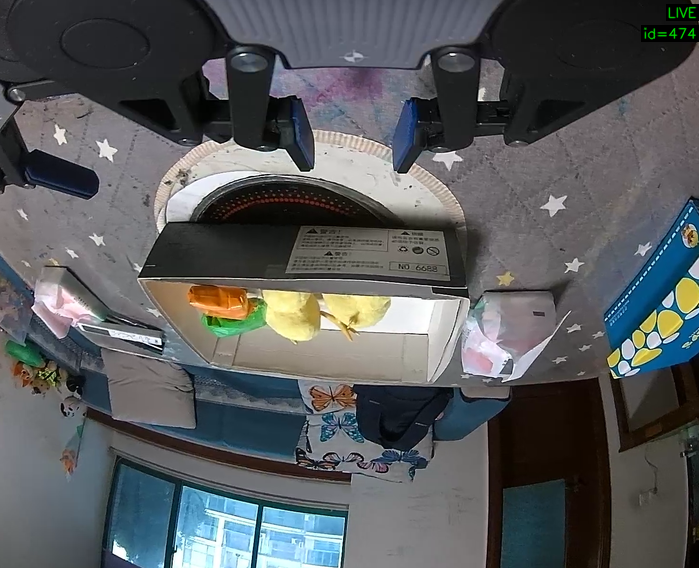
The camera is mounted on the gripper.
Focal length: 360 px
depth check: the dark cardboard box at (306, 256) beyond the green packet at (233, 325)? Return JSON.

{"estimate": false}

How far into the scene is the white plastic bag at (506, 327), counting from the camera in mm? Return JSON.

{"estimate_mm": 326}

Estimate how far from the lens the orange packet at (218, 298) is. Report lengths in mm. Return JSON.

{"estimate_mm": 264}

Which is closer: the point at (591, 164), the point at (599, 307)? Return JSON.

{"estimate": "point at (591, 164)"}

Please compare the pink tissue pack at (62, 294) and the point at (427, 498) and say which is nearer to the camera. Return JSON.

{"estimate": "pink tissue pack at (62, 294)"}

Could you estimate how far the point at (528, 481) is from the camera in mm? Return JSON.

{"estimate_mm": 1805}

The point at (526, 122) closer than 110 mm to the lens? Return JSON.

{"estimate": true}

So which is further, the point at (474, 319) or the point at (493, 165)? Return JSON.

{"estimate": "point at (474, 319)"}

